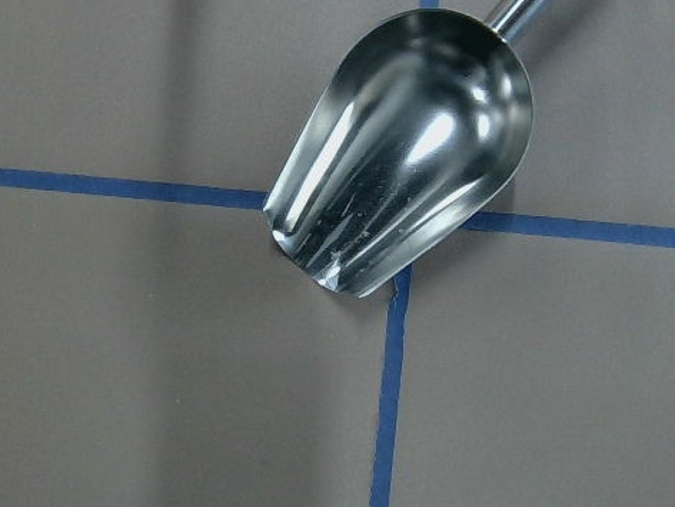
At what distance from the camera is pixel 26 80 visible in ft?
1.199

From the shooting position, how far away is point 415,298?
0.346 metres

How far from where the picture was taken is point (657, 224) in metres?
0.335

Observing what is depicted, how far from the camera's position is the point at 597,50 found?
338 millimetres

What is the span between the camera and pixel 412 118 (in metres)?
0.321

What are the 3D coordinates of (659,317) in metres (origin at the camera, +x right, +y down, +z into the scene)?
(0.164, 0.032, 0.335)

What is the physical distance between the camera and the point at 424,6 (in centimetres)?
34.6

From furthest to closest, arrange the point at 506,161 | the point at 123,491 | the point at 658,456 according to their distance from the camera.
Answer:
the point at 123,491
the point at 658,456
the point at 506,161

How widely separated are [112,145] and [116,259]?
2.45 inches

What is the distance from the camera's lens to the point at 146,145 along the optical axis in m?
0.359

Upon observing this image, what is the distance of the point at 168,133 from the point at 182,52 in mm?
45

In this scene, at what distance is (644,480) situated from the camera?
0.335 m

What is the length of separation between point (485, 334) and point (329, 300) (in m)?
0.083

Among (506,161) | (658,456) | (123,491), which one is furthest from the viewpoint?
(123,491)

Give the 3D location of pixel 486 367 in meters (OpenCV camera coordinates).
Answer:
(0.077, 0.059, 0.342)

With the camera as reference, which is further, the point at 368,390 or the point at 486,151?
the point at 368,390

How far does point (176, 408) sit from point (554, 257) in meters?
0.214

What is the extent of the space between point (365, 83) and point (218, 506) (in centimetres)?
23.2

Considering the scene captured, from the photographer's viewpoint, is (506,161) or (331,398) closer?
(506,161)

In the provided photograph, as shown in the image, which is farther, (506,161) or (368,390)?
(368,390)

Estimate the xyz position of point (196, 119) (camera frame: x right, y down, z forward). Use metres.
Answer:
(-0.076, -0.072, 0.357)

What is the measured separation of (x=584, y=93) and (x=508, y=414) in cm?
17.0

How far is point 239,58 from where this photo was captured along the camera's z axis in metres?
0.355
